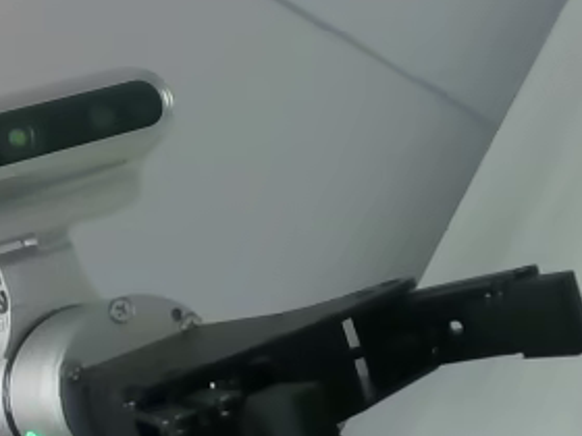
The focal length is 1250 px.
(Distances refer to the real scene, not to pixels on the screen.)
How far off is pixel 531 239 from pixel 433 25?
0.225 meters

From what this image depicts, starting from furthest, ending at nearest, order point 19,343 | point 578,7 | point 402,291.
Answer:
point 578,7 → point 19,343 → point 402,291

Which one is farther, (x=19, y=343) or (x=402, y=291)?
(x=19, y=343)

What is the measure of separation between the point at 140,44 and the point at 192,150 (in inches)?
2.95

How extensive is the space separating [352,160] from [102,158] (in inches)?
17.78

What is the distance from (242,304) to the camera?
2.793 ft

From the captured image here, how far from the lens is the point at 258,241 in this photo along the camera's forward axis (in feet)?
2.779

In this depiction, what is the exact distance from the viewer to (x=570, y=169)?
26.67 inches

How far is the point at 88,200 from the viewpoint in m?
0.437

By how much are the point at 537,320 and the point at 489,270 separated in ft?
1.325

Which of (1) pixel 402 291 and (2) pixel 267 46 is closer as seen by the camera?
(1) pixel 402 291

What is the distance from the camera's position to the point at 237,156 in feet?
2.741

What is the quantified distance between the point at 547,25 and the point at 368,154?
152 millimetres

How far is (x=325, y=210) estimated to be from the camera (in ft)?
2.806

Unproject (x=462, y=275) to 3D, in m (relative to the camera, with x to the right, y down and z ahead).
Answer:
(0.102, 0.034, 0.748)

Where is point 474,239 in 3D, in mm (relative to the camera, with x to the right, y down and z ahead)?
(111, 13, 757)

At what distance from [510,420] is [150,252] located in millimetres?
307

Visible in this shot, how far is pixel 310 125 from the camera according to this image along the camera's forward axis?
0.845m

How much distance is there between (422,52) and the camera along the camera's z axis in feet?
2.807

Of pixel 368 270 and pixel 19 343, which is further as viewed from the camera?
pixel 368 270

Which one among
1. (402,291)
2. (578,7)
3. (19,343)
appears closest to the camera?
(402,291)

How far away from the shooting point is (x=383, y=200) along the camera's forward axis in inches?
34.04

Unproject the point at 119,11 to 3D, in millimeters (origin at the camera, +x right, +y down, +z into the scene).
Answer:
(-108, -130, 806)
